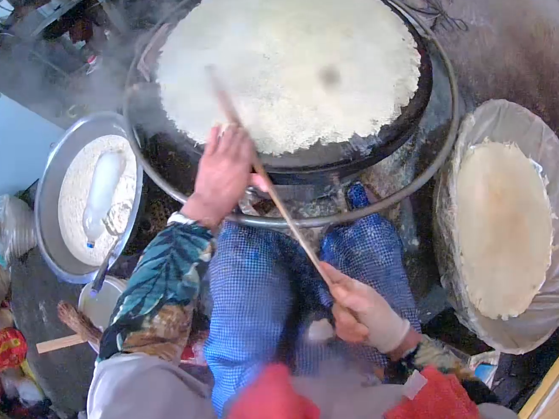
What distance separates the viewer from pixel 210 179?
0.362 meters

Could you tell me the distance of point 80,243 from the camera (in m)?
0.677

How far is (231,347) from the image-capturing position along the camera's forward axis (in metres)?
0.431

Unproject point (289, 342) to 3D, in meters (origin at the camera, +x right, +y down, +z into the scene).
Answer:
(0.015, 0.230, 0.409)

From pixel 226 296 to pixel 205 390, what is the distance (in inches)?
10.07

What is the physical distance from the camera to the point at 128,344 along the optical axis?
21.3cm

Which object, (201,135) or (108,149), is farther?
(108,149)

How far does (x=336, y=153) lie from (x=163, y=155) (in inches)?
12.78

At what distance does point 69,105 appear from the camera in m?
0.788

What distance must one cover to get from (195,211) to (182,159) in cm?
16.3

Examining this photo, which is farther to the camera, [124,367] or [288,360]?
[288,360]

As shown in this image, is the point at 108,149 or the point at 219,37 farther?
the point at 108,149

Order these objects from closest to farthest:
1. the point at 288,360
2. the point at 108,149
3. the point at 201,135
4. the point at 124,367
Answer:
the point at 124,367
the point at 288,360
the point at 201,135
the point at 108,149

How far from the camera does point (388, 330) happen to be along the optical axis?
1.026ft

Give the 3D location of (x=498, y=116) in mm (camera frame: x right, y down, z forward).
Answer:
(666, -303, 549)

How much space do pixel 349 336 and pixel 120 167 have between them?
797 millimetres

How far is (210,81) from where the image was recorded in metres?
0.465

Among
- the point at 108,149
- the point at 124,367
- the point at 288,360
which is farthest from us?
the point at 108,149

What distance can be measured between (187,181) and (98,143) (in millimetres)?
571

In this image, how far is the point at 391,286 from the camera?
1.352 ft

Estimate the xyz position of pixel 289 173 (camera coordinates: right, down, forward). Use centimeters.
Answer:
(1.7, -6.1, 44.1)

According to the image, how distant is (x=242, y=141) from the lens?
399 mm

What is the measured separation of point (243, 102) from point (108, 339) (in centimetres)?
42.8
